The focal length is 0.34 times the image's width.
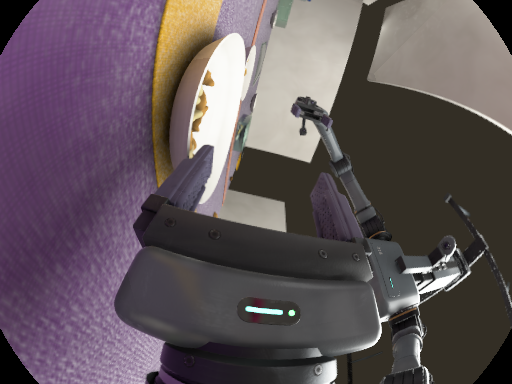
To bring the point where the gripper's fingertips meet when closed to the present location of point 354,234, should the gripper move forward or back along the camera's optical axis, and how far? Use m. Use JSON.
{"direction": "back", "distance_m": 0.062}

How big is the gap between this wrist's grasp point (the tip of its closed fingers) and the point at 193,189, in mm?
68

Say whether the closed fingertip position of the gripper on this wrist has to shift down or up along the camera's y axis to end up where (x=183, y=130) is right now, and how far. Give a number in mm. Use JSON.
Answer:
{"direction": "up", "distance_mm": 35}

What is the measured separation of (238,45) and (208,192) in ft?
0.809

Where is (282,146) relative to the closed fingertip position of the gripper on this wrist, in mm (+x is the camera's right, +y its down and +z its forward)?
(319, -544, 1941)

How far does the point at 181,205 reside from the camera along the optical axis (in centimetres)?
8.5

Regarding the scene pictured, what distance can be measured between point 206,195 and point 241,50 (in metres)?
0.249

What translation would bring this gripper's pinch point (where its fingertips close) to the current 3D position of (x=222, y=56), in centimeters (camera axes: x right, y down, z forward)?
(-6.1, -19.5, 6.1)

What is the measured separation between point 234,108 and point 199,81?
0.245 m

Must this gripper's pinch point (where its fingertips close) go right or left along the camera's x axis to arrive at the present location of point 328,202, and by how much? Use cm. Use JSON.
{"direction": "right", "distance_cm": 4.3}

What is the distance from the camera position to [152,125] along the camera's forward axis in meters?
0.134

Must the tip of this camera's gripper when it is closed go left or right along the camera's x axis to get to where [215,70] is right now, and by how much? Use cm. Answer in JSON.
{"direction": "left", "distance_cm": 7.4}

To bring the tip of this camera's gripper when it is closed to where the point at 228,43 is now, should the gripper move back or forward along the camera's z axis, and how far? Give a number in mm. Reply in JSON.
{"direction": "forward", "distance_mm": 26}

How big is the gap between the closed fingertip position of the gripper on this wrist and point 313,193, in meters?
0.048

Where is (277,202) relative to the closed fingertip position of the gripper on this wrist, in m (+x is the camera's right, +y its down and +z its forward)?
(0.321, 0.179, 2.512)

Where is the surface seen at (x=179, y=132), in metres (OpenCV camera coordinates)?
(-0.068, -0.053, 0.139)

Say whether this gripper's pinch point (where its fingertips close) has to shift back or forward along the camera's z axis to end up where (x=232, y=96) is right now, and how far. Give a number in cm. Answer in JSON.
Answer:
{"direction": "forward", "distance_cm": 17.1}

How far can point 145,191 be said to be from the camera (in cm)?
15.6

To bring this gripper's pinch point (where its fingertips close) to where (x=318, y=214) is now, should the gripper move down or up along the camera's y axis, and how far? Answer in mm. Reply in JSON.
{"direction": "down", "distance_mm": 36}

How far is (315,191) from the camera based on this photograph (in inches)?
5.98
